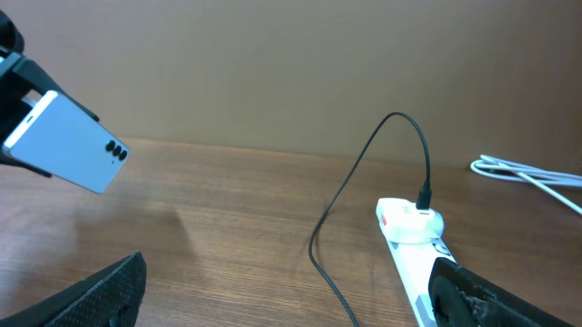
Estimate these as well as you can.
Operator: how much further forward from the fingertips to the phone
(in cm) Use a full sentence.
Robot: Depth-wise, along the approach, the phone lies in front of the fingers by 19.2 centimeters.
